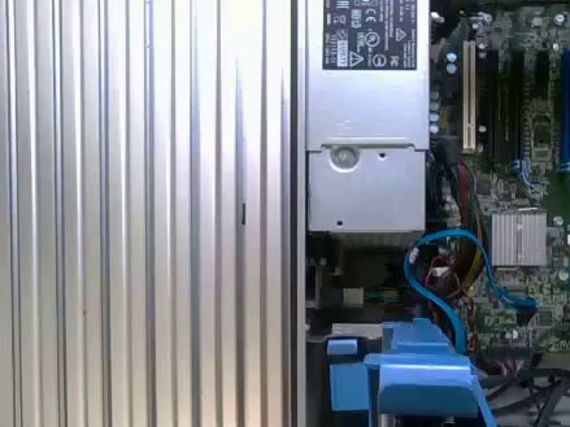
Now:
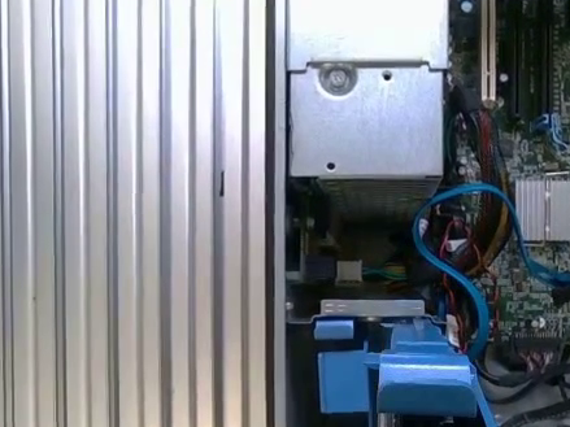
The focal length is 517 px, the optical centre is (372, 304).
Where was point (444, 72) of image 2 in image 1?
[426, 150]
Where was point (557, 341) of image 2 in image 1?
[527, 350]
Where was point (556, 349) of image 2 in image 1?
[526, 357]
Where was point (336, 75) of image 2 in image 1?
[344, 154]
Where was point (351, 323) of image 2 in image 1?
[355, 342]
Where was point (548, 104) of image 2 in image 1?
[520, 150]
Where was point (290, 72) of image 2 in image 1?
[308, 151]
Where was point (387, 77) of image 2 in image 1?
[382, 155]
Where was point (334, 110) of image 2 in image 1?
[342, 180]
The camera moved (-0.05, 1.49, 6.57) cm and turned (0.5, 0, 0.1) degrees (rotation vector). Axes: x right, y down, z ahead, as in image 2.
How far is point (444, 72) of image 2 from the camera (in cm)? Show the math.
In image 1: (426, 150)
Lens distortion: small
Without the rotation = (426, 150) rotated by (-0.5, 0, -0.1) degrees = (426, 155)
Shift in y = 155 − 72 = 83 px
Pixels from centre = 155 − 304 = -149 px
Depth = (focal length × move down − pixels from centre × move ahead) ÷ shift = (517 × 1.49 − (-149) × 6.57) ÷ 83 = (770.33 − (-978.93)) ÷ 83 = 1749.26 ÷ 83 = 21.1 cm
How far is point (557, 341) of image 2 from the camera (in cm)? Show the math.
In image 1: (527, 350)
Lens distortion: small
Without the rotation = (527, 350) rotated by (-0.5, 0, -0.1) degrees = (527, 354)
Shift in x = 527 − 557 = -30 px
Pixels from centre = 527 − 372 = 155 px
Depth = (focal length × move right − pixels from centre × move ahead) ÷ shift = (517 × (-0.05) − 155 × 6.57) ÷ (-30) = (-25.85 − 1018.35) ÷ (-30) = -1044.2 ÷ (-30) = 34.8 cm
